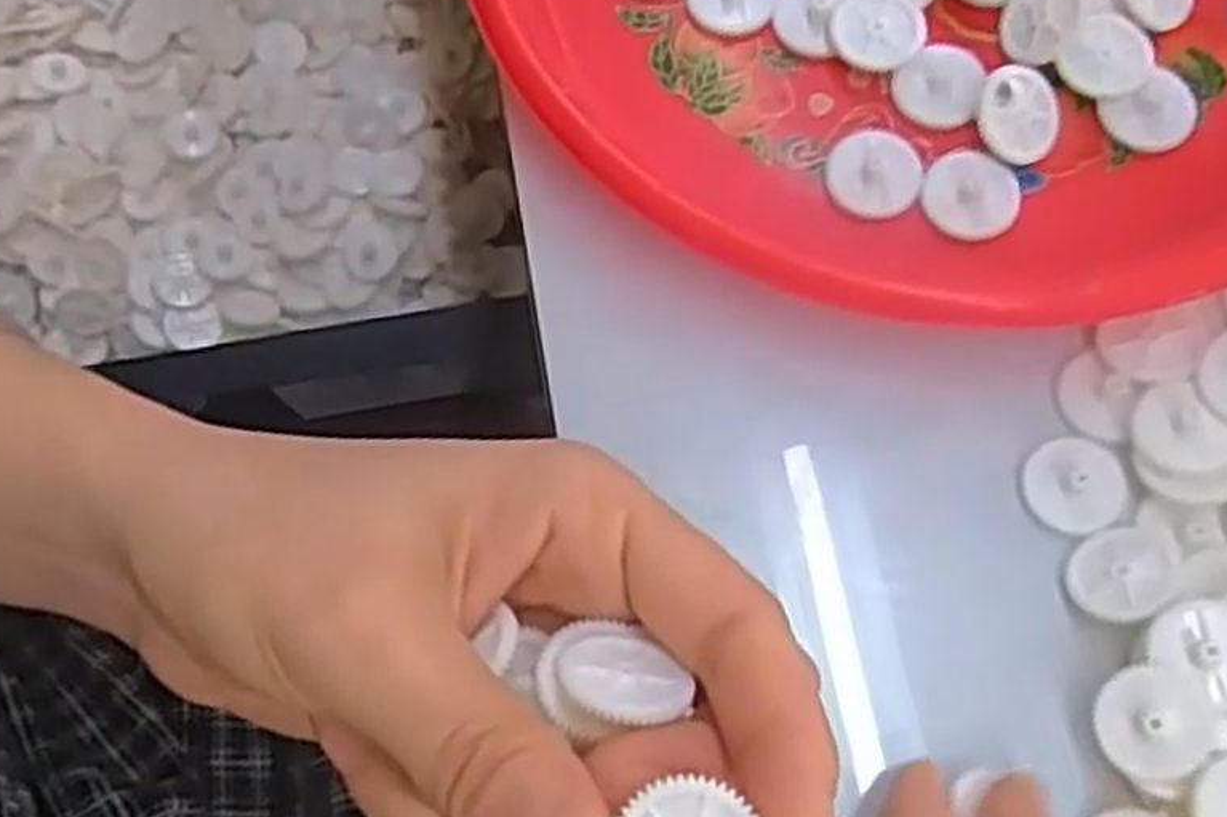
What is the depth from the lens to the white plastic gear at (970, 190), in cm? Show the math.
Opposite edges: (920, 195), (1022, 195)
True span parallel to the image plane ≈ 2.3 cm
Apparent span = 1022 - 920 = 102 px
Focal length ≈ 1260 px
Distance = focal length · true span / apparent span = 1260 · 2.3 / 102 = 28.4 cm
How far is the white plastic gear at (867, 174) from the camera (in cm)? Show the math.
Opposite edges: (824, 174), (924, 174)
True span parallel to the image plane ≈ 2.3 cm
Apparent span = 924 - 824 = 100 px
Distance = focal length · true span / apparent span = 1260 · 2.3 / 100 = 29.0 cm
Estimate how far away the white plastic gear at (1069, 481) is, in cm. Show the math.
Opposite edges: (1020, 487), (1130, 487)
True span parallel to the image plane ≈ 2.3 cm
Apparent span = 1130 - 1020 = 110 px
Distance = focal length · true span / apparent span = 1260 · 2.3 / 110 = 26.3 cm
